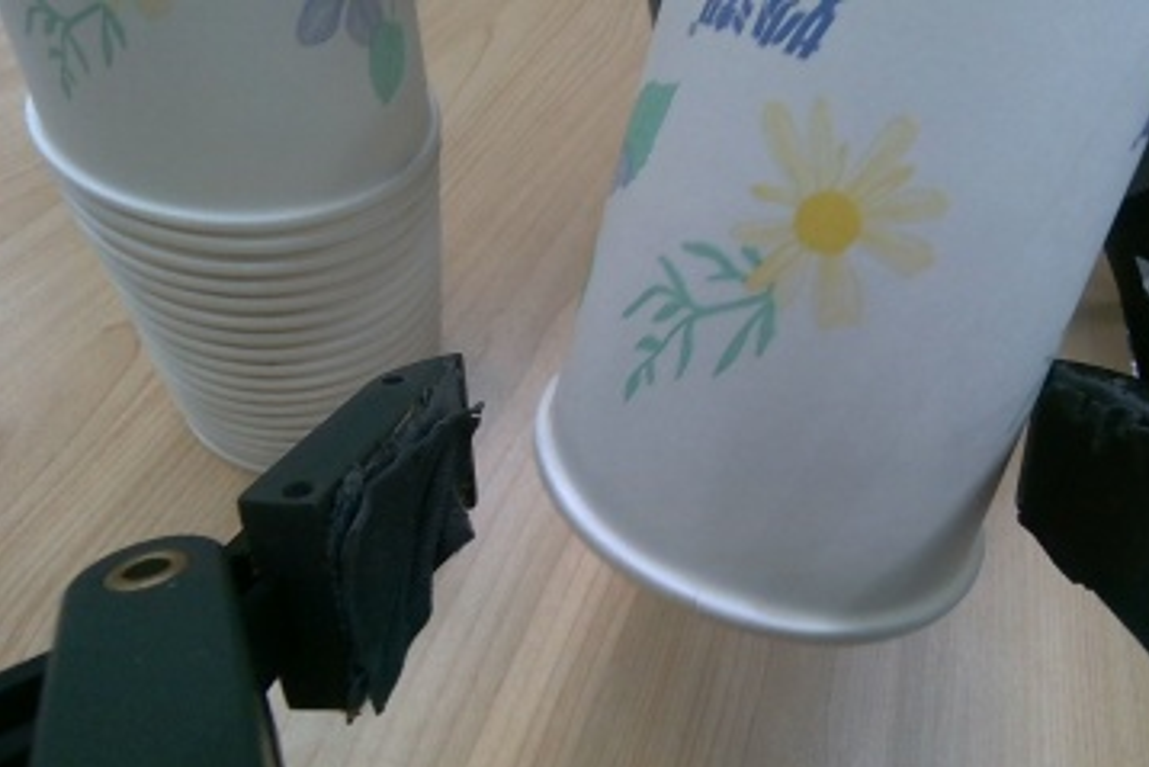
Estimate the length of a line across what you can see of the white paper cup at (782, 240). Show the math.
Physical span ≈ 5.4 cm
Edge pixels: (618, 175), (1056, 349)
Span in pixels = √((1056 - 618)² + (349 - 175)²) = 471 px
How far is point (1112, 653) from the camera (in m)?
0.226
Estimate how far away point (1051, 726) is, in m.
0.206
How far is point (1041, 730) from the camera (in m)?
0.204
